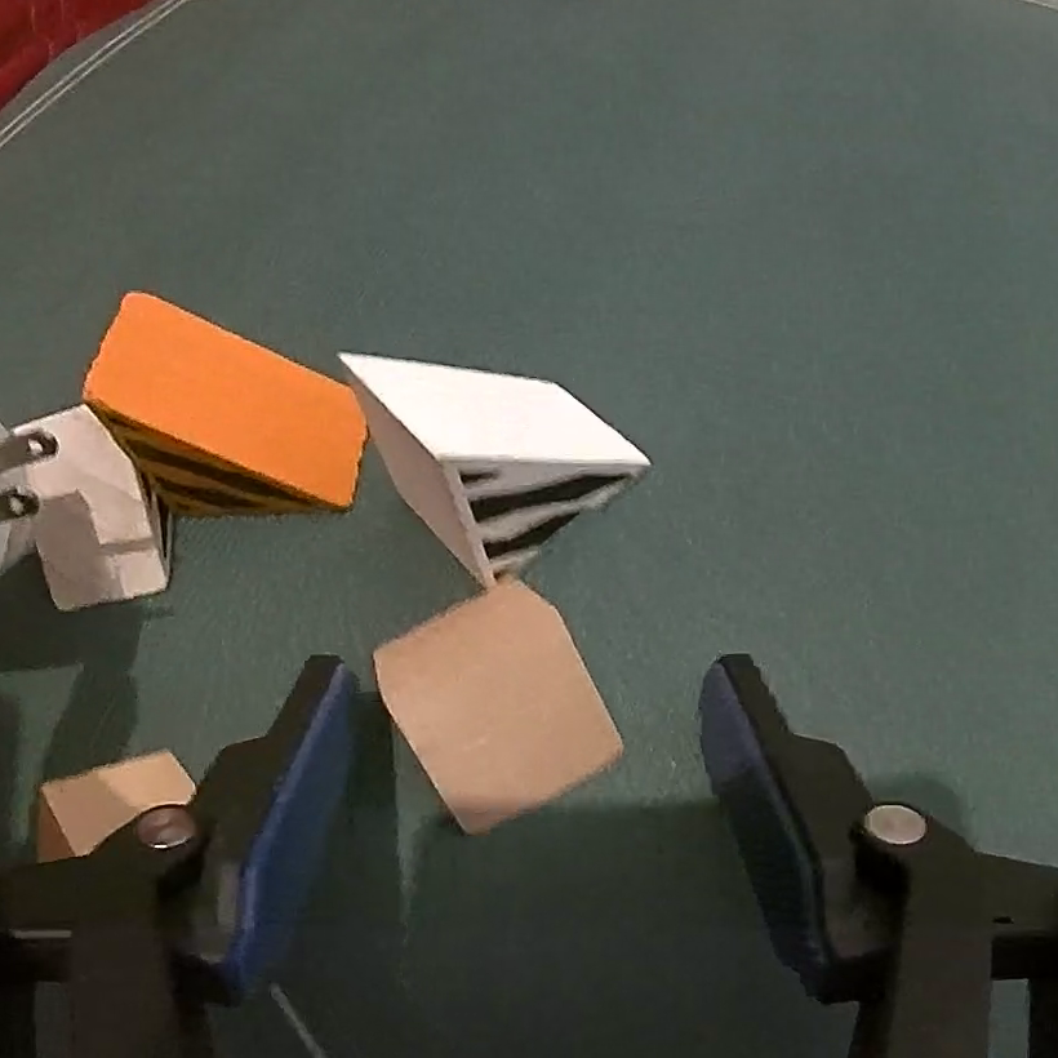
(1) Moving the orange block near x=226, y=426 toward the tan block near x=492, y=694: is that a move to the left or to the right in this view?
Solution: right
(2) width of the tan block near x=492, y=694 less than 14 millimeters? Yes or no?
Solution: no
(3) quick one: in the image, would the tan block near x=492, y=694 go down or up to get to the orange block near x=226, y=426?
Solution: up
